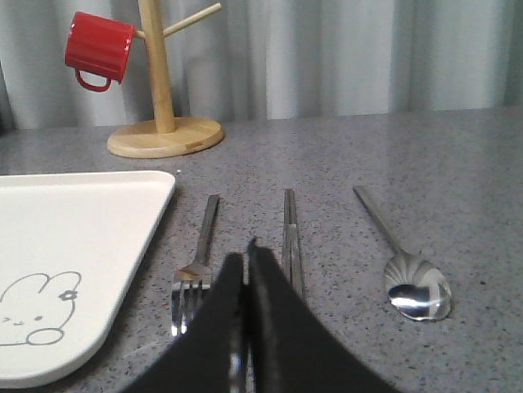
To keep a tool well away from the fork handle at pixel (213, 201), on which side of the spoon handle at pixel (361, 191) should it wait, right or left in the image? Right
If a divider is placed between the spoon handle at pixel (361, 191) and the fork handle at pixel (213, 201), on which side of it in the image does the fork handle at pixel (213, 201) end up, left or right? Left
